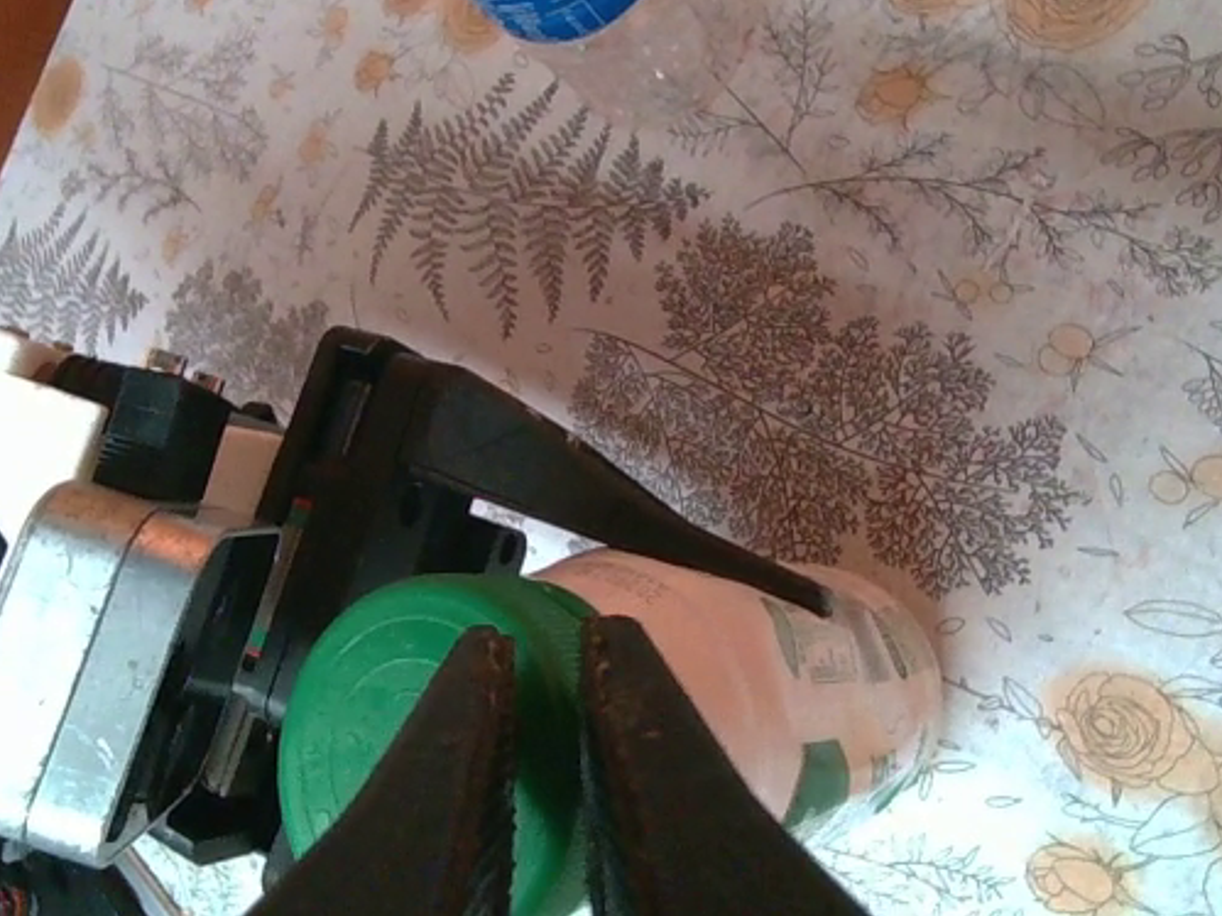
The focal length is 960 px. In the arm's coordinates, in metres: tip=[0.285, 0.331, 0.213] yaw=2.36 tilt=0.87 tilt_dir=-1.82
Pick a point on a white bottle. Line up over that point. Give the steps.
White bottle: at (821, 674)
Going straight down, the gripper lands at: (705, 649)
Offset right in the image: about 0.004 m
Offset up in the image: about -0.006 m
Image right, in the arm's axes = (cos(yaw), sin(yaw)) = (cos(2.36), sin(2.36)) = (-0.710, 0.704)
Image up, in the arm's axes = (-sin(yaw), cos(yaw)) = (-0.704, -0.710)
Move = offset right * image right + offset up * image up = 0.004 * (-0.710, 0.704) + (-0.006) * (-0.704, -0.710) = (0.001, 0.007) m
Target = tip + move = (0.285, 0.331) + (0.001, 0.007) = (0.286, 0.338) m
Length of the move = sqrt(0.001^2 + 0.007^2) = 0.007 m
Already lined up (within 0.02 m)? 0.007 < 0.02, so yes
